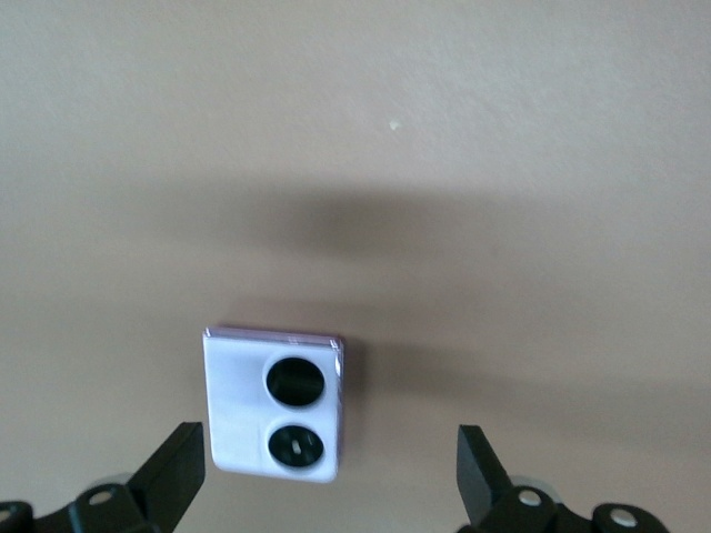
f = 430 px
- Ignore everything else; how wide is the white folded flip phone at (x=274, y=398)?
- 7.3 cm
